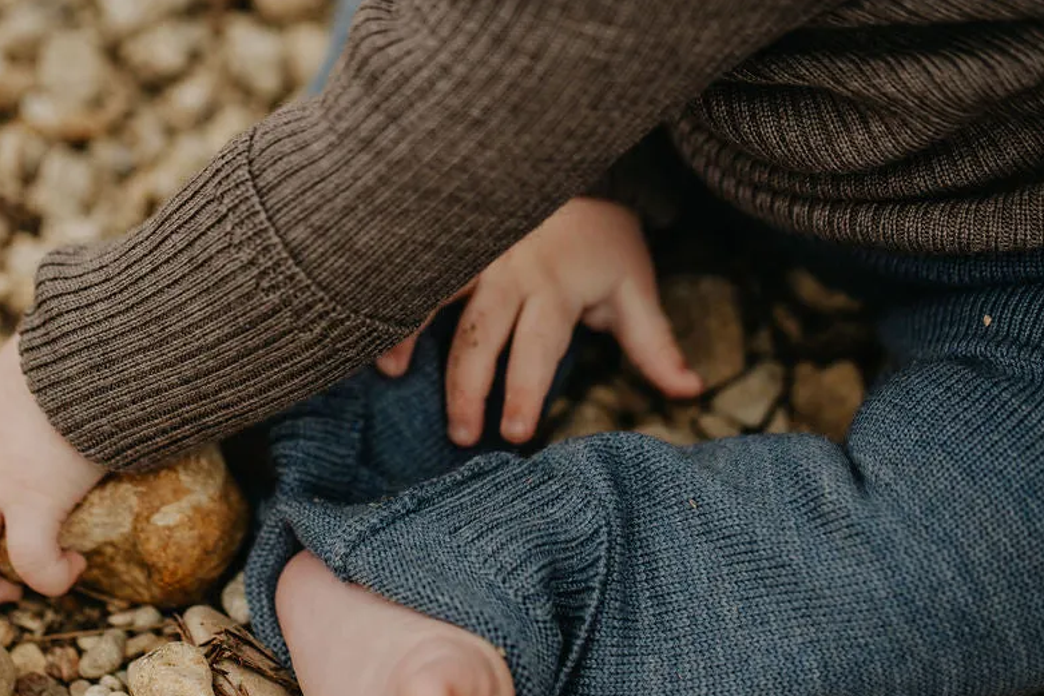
> The stone held in hand at (158, 532), length end to end?
It's 7.4 cm long.
> How far is the stone held in hand at (158, 532) from where the picture was taken?
That's 53.7 cm.
